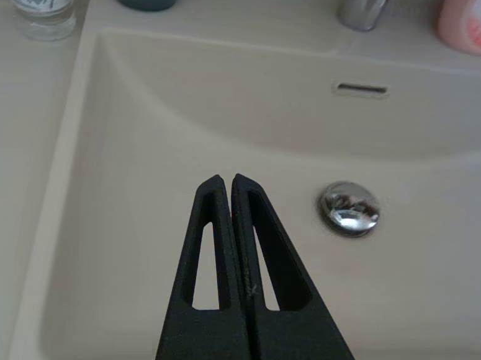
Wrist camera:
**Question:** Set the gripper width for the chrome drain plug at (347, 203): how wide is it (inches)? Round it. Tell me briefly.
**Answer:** Just about 3 inches.

